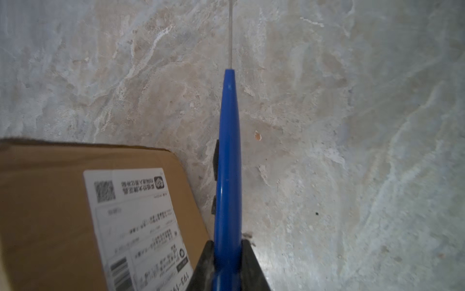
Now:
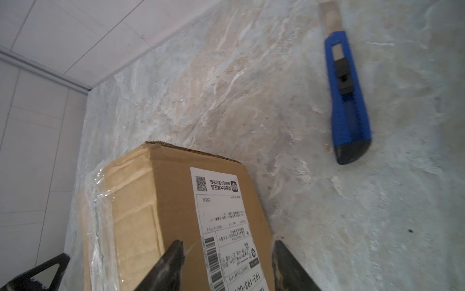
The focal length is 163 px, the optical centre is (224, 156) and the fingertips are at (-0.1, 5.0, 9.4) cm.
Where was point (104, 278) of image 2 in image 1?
out of view
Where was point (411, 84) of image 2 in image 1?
[332, 74]
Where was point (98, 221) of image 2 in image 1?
out of view
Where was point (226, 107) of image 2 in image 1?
[148, 77]
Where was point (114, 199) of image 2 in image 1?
out of view
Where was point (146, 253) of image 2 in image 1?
out of view
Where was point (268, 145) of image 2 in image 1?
[199, 130]
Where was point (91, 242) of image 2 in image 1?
out of view
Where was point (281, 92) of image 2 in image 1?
[213, 65]
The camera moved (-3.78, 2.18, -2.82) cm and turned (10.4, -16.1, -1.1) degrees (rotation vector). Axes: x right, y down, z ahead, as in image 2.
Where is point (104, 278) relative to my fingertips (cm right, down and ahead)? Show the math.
Same point in image 1: out of view, so can't triangulate
Estimated depth: about 13.0 cm
Right of the camera: about -9.5 cm
Down from the camera: about 9.0 cm
Offset = (right, down, depth) - fingertips = (-9.5, 9.0, 13.0) - (-0.1, 5.0, 9.4) = (-9.4, 4.0, 3.6) cm
If I closed now, would that point be between the fingertips? no
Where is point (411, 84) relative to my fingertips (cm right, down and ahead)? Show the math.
Same point in image 1: (332, 74)
Lens distortion: small
Without the rotation = (332, 74) rotated by (-10.4, 16.1, 1.1) degrees = (403, 95)
Parallax in y = 95 - 84 = 11 px
Pixels from centre = 95 - 156 = -61 px
Depth = (focal length * move down - pixels from centre * move ahead) / parallax = (163 * 2.18 - (-61) * (-2.82)) / 11 = (355.34 - 172.02) / 11 = 183.32 / 11 = 16.7 cm
Right of the camera: about 19.1 cm
Down from the camera: about -6.9 cm
Offset = (right, down, depth) - fingertips = (19.1, -6.9, 16.7) - (-0.1, 5.0, 9.4) = (19.2, -11.9, 7.3) cm
If I closed now, would that point be between the fingertips? no
